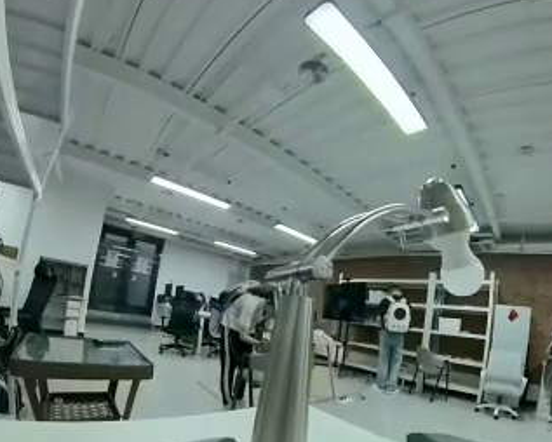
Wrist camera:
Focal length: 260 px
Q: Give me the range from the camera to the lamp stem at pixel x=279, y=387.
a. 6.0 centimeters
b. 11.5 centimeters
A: b
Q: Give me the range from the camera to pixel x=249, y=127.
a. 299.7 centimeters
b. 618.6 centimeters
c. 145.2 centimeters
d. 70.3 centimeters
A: a
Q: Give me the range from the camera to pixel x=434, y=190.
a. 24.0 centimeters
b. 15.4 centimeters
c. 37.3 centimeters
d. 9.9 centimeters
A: a
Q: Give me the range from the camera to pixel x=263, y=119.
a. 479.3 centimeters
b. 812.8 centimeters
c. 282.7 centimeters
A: c
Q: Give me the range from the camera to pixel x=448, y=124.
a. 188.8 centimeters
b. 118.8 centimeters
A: a
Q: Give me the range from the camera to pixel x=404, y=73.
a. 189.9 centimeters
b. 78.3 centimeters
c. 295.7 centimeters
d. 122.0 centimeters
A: a
